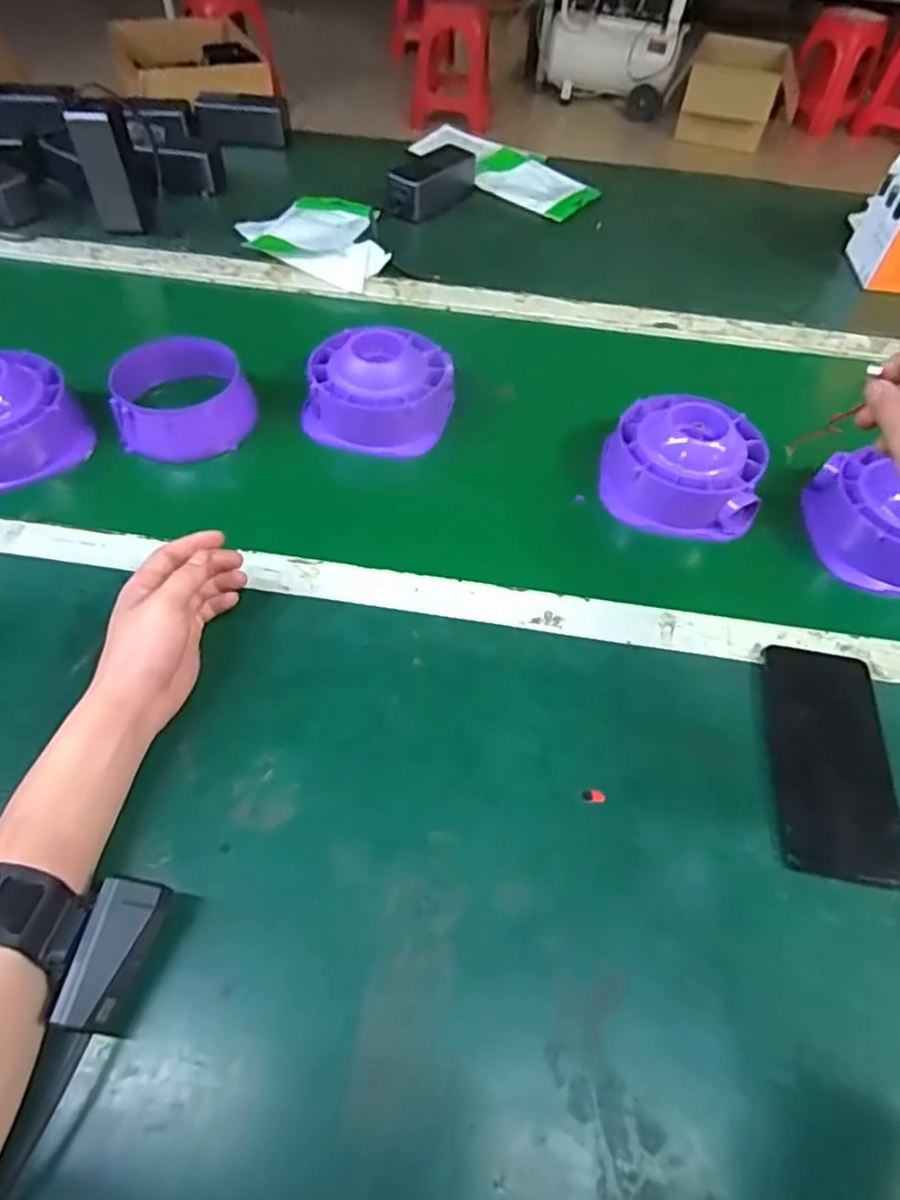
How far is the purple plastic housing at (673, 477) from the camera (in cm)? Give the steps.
Edge pixels: (598, 465), (768, 465)
Actual size ≈ 15.1 cm
Size in pixels = 768 − 598 = 170 px
Focal length ≈ 670 px
Depth = focal length × actual size / size in pixels = 670 × 15.1 / 170 = 59.5 cm
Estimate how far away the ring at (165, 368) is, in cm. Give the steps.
Edge pixels: (109, 399), (256, 400)
Actual size ≈ 13.8 cm
Size in pixels = √((256 − 109)² + (400 − 399)²) = 147 px
Depth = focal length × actual size / size in pixels = 670 × 13.8 / 147 = 62.9 cm
